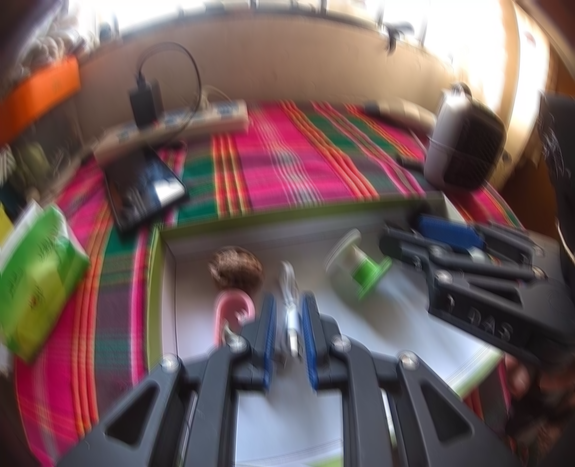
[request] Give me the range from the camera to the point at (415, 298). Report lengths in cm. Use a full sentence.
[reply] The range from the camera to the point at (415, 298) is 14.3 centimetres.
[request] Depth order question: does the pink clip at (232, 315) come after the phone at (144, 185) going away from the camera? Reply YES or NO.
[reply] NO
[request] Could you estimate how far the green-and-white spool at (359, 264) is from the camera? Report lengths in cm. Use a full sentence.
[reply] Seen from the camera, the green-and-white spool at (359, 264) lies at a depth of 13.0 centimetres.
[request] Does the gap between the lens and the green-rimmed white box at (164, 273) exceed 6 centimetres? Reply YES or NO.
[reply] YES
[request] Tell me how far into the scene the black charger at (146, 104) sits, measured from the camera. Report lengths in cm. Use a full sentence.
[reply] Measured from the camera, the black charger at (146, 104) is 21.8 centimetres away.
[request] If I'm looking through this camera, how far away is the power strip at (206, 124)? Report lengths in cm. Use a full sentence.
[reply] In this image, the depth of the power strip at (206, 124) is roughly 25.5 centimetres.
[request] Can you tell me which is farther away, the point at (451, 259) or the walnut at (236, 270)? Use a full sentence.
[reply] For the point at (451, 259) versus the walnut at (236, 270), the deeper object is the walnut at (236, 270).
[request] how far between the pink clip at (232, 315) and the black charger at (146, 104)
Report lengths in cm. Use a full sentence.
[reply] A string stretched from the pink clip at (232, 315) to the black charger at (146, 104) would measure 30.7 centimetres.
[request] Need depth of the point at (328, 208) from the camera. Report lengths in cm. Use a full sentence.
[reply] Measured from the camera, the point at (328, 208) is 14.8 centimetres away.
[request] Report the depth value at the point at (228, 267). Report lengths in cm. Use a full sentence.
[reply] The distance between the lens and the point at (228, 267) is 11.8 centimetres.
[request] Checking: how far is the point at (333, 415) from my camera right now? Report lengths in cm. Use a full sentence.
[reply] The distance from the camera to the point at (333, 415) comes out to 9.5 centimetres.
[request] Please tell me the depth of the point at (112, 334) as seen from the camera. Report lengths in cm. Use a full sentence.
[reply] Along the camera's viewing axis, the point at (112, 334) is 10.9 centimetres out.
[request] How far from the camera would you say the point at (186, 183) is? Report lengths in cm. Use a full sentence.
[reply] The camera is separated from the point at (186, 183) by 20.2 centimetres.
